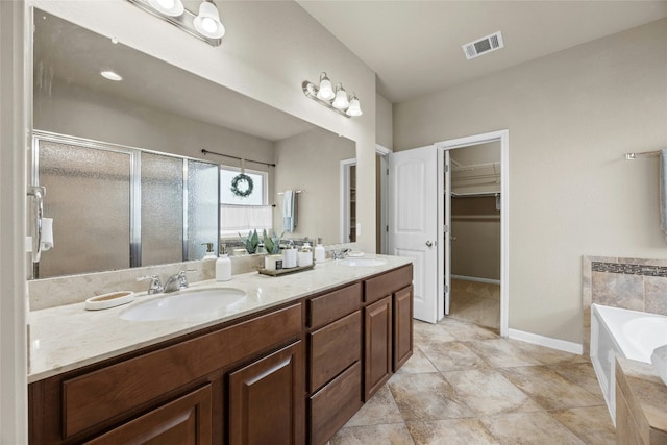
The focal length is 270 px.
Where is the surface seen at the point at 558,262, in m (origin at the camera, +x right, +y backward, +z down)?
(2.07, -2.50, 0.36)

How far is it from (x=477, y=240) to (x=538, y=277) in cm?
261

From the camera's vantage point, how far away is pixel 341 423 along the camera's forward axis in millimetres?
1490

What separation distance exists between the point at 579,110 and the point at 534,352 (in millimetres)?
2178

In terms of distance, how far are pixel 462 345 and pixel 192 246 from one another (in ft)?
8.14

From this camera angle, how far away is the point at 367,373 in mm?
1677

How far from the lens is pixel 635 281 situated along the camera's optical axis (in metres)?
2.16

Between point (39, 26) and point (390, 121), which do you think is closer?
point (39, 26)

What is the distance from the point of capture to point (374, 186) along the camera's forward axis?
9.11 ft

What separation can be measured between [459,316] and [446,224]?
1143 mm

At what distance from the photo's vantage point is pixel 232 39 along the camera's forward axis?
152 centimetres

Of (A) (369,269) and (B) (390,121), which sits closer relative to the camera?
(A) (369,269)

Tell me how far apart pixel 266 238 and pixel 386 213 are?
205 cm

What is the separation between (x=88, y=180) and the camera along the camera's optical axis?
109 centimetres

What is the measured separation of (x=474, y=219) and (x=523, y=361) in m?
3.27

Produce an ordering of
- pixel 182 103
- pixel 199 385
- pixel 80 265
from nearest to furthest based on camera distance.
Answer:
pixel 199 385 < pixel 80 265 < pixel 182 103

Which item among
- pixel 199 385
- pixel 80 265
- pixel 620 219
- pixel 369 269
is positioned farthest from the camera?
pixel 620 219

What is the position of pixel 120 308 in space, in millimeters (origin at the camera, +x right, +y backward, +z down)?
(-785, -998, 318)

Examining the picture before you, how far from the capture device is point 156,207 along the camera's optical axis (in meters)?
1.28

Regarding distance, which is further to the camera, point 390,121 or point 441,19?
point 390,121

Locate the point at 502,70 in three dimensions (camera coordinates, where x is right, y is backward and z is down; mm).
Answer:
(1731, -2770, -1555)

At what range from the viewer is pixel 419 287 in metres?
3.16

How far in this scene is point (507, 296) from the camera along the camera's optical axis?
275cm
